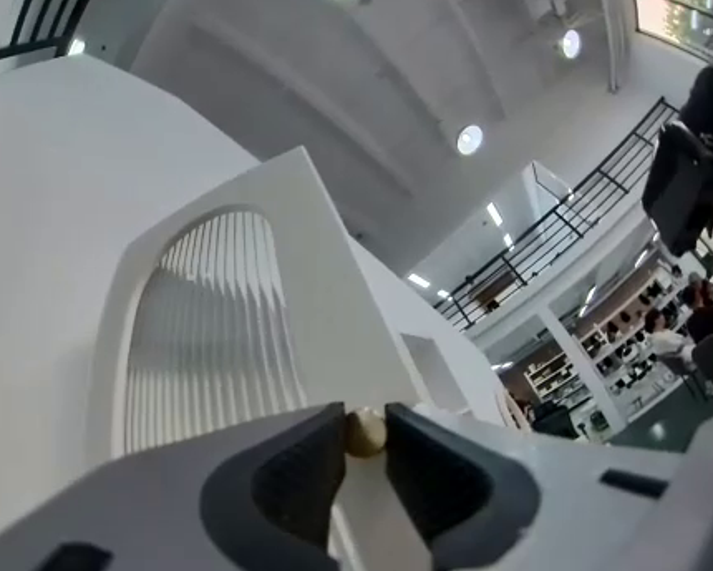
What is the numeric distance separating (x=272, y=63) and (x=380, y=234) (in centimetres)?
407.7

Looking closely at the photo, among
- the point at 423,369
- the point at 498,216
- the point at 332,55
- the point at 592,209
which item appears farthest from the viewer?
the point at 498,216

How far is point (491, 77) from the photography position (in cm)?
338.9

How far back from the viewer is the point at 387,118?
3.953 meters

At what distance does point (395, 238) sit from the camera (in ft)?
19.705

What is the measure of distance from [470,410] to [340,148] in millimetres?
4627

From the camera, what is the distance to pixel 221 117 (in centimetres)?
329.7

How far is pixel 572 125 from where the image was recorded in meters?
3.969

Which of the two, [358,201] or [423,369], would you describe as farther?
[358,201]

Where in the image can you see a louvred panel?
[206, 337]

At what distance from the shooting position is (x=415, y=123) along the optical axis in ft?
13.310

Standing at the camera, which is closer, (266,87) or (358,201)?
(266,87)

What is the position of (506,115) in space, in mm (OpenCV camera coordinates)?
(2984, -3424, 3940)

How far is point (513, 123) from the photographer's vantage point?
4082 millimetres

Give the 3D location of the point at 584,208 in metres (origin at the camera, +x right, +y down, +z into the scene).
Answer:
(4.364, -1.475, 3.634)

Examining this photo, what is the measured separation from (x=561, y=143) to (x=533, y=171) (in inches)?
37.78

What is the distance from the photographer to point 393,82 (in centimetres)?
348.8

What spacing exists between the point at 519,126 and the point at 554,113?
981 mm
